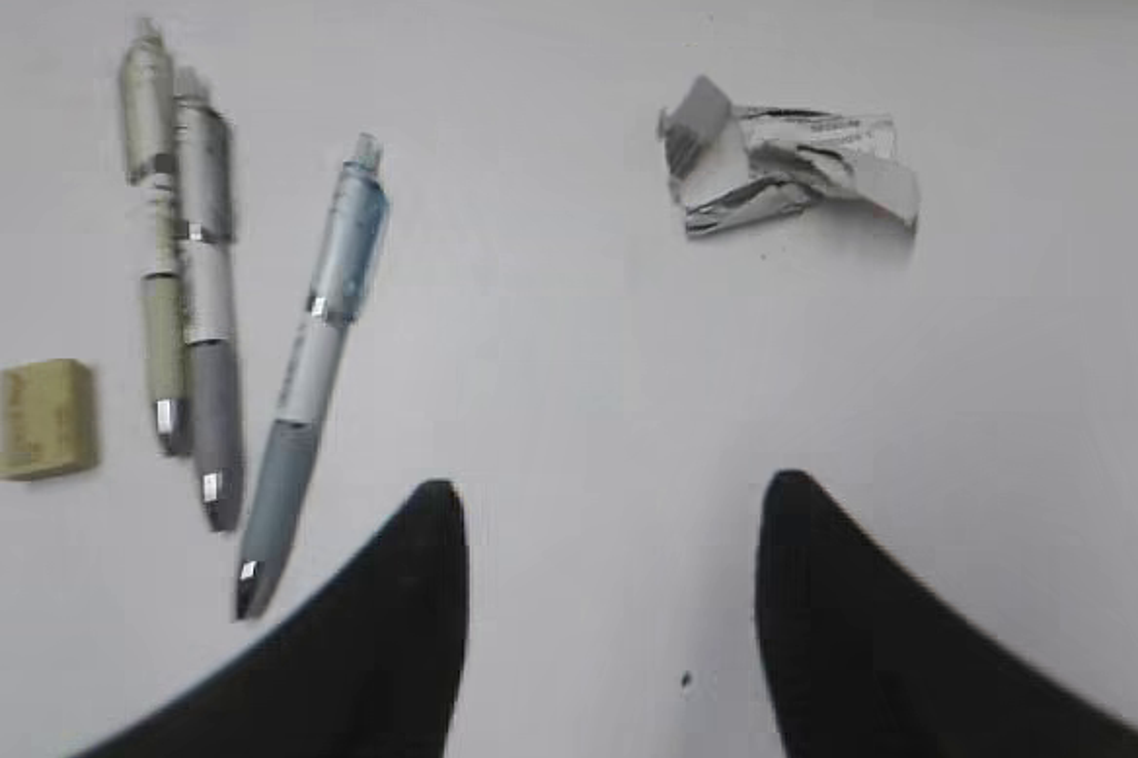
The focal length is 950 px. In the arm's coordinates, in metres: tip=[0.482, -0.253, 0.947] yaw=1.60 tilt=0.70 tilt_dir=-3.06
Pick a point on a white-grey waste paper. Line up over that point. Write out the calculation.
White-grey waste paper: at (743, 164)
Spot straight below the gripper: (635, 591)
Error right in the picture ≈ 0.036 m
Error up in the picture ≈ 0.126 m
Picture right, in the arm's axes = (cos(yaw), sin(yaw)) = (cos(1.60), sin(1.60)) = (-0.029, 1.000)
Picture up, in the arm's axes = (-sin(yaw), cos(yaw)) = (-1.000, -0.029)
Move = error right × picture right + error up × picture up = 0.036 × (-0.029, 1.000) + 0.126 × (-1.000, -0.029) = (-0.127, 0.032) m
Goal = tip + move = (0.482, -0.253) + (-0.127, 0.032) = (0.355, -0.221) m
Distance to move = √((-0.127)² + 0.032²) = 0.131 m
Lined up to begin with (within 0.02 m)? 0.131 ≥ 0.02, so no
